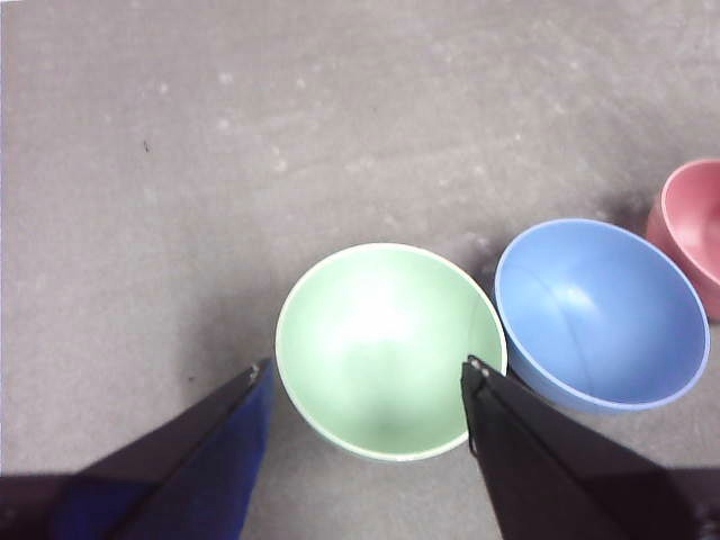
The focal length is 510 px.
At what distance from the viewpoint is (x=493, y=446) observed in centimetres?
11.0

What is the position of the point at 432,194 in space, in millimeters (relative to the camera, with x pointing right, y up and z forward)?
(63, 76, 504)

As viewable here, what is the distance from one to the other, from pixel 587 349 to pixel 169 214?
1.247 ft

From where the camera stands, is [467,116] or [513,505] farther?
[467,116]

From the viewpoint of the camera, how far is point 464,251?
0.469 meters

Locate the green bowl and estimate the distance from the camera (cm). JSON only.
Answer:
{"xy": [390, 350], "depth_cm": 40.1}

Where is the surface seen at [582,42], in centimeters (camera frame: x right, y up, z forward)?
(27.5, 29.5, 66.2)

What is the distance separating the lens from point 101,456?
0.353m

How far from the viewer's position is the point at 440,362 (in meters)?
0.386

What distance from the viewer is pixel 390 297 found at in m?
0.399

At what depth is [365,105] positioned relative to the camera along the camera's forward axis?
57.0 centimetres

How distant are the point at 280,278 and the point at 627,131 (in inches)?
16.58

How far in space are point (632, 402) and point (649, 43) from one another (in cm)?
54.9

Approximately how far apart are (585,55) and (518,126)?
17.5cm

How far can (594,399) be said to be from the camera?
0.314m

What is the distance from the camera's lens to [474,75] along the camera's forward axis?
0.610m

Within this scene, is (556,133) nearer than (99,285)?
No

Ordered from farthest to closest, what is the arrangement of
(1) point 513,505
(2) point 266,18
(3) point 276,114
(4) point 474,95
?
(2) point 266,18 > (4) point 474,95 > (3) point 276,114 > (1) point 513,505
